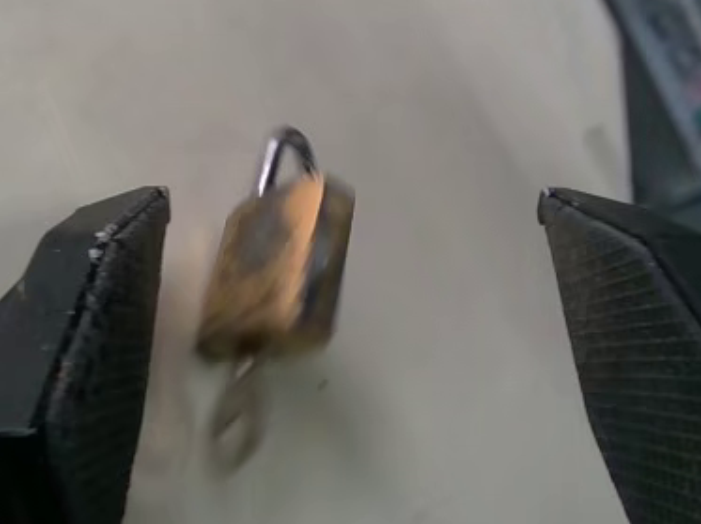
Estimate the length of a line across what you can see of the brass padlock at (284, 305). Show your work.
Real size ≈ 1.9 cm
Endpoints: (210, 284), (335, 320)
Size in the image = √((335 - 210)² + (320 - 284)²) = 130 px
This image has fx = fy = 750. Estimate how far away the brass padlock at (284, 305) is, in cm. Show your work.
Distance = focal length · real size / size in the image = 750 · 1.9 / 130 = 11.0 cm
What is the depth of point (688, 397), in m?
0.07
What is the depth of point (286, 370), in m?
0.12
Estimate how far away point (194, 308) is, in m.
0.11
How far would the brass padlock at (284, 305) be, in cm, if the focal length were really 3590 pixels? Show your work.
Distance = focal length · real size / size in the image = 3590 · 1.9 / 130 = 52.5 cm
